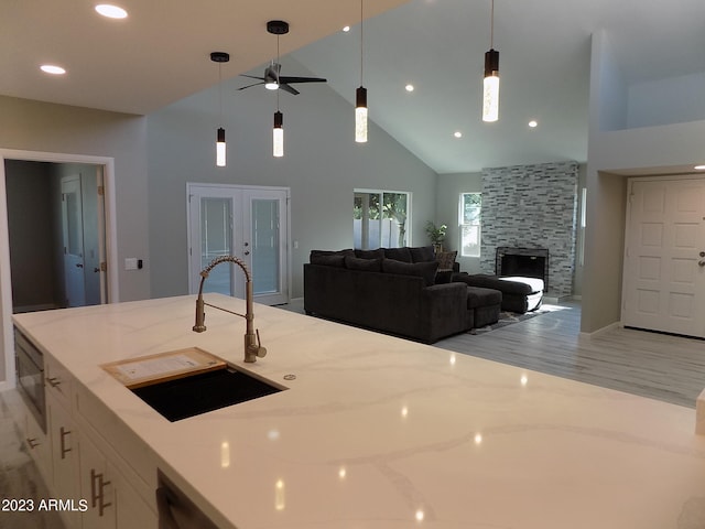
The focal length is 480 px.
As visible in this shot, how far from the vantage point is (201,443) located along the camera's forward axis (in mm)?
1245

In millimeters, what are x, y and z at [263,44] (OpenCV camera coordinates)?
(-521, -1291, 2826)

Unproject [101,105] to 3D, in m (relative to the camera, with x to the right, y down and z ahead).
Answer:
(-2.26, -1.44, 4.34)

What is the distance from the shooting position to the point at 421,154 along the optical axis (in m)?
10.4

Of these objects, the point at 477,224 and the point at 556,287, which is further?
the point at 477,224

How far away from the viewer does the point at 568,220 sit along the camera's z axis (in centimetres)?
883

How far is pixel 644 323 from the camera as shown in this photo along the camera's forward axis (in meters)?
6.49

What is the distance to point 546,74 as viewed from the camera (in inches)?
266

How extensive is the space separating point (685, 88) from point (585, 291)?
114 inches

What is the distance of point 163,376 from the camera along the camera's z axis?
184 cm

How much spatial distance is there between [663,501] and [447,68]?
720 cm

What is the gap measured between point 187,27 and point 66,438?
2083 mm

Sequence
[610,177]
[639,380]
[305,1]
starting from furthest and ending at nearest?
1. [610,177]
2. [639,380]
3. [305,1]

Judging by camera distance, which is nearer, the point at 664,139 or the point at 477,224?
the point at 664,139

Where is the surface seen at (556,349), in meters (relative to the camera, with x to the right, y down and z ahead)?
(2.35, 0.98, 5.53)

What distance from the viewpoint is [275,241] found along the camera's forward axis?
26.6ft

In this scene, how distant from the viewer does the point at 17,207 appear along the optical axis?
23.8 feet

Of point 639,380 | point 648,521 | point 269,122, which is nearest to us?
point 648,521

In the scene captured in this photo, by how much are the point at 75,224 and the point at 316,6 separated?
538 cm

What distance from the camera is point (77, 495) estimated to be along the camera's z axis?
199 centimetres

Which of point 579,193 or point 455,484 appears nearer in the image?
point 455,484

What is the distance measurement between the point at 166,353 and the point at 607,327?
6.07m

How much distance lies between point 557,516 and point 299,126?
793cm
